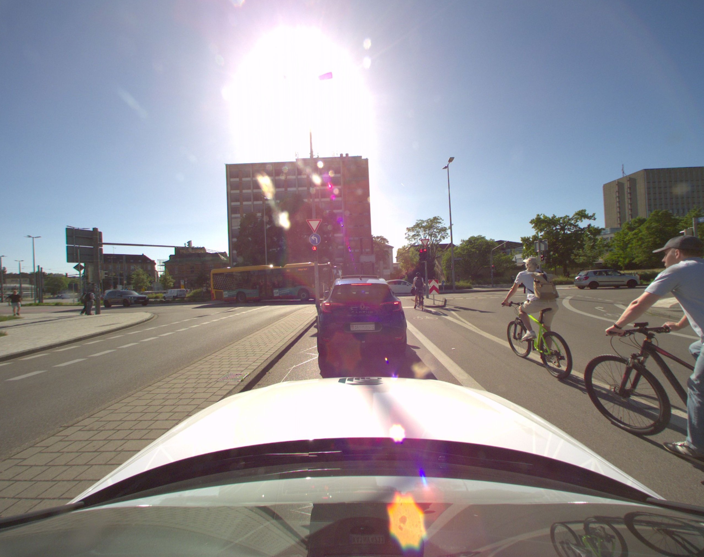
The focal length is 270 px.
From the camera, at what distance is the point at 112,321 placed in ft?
44.0

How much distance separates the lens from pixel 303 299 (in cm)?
2154

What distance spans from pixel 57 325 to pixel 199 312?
623cm

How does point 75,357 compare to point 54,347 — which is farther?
point 54,347

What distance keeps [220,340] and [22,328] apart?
14.2 meters

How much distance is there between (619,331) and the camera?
2413 mm

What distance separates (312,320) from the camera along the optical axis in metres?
9.18

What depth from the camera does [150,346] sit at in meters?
7.01

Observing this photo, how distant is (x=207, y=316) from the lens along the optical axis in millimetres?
13267

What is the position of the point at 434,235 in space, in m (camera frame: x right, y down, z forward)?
(20.53, -10.48, 65.23)

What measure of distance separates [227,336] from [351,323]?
14.2ft

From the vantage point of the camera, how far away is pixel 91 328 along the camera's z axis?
1100 centimetres

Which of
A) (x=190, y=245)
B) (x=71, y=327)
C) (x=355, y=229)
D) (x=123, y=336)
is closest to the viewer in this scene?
(x=123, y=336)

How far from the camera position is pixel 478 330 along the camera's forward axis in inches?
289

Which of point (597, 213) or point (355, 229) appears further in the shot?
point (355, 229)

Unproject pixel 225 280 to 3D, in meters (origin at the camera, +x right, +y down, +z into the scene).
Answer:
(-11.31, 0.23, 24.00)

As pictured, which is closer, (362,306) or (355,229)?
(362,306)

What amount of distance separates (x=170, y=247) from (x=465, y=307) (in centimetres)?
2595

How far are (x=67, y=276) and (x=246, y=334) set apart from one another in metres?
76.6

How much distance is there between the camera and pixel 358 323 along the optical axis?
507 centimetres

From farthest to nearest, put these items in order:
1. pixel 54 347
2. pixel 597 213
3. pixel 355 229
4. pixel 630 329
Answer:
pixel 355 229 → pixel 597 213 → pixel 54 347 → pixel 630 329

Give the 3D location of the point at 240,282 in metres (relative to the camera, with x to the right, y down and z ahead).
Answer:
(-9.76, 0.30, 23.39)

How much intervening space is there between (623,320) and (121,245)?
2798 cm
